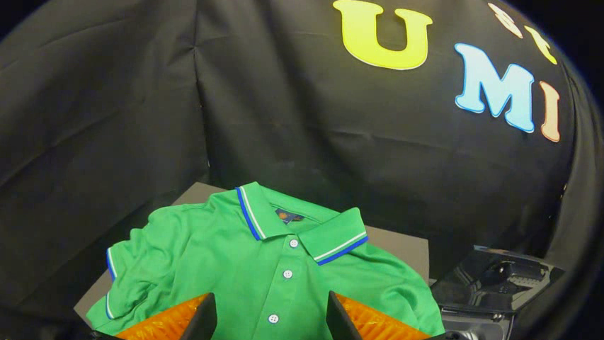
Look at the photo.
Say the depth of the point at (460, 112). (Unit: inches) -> 24.9
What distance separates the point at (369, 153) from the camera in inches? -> 30.8
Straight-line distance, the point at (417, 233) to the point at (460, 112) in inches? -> 23.0
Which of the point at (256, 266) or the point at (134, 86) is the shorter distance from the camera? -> point at (256, 266)
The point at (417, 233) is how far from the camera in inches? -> 34.0
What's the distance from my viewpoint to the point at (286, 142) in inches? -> 32.1
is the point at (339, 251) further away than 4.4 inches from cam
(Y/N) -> Y
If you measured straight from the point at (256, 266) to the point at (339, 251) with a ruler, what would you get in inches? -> 3.7
